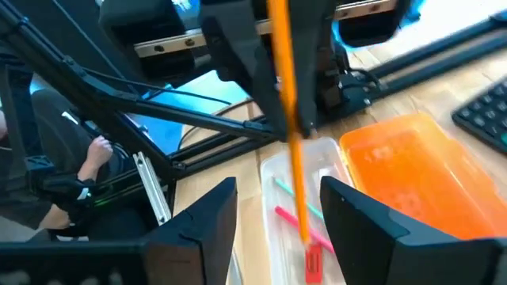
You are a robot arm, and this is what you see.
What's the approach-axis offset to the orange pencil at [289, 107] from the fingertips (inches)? approximately 0.9 inches
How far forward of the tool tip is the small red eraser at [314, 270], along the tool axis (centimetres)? approximately 15.1 centimetres
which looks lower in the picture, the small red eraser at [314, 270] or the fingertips the small red eraser at [314, 270]
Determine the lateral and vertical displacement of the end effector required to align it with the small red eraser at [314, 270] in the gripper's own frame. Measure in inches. right: 2.4 inches; down: 8.3 inches
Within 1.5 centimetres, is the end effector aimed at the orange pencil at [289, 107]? no
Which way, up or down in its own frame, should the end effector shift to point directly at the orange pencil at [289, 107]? up
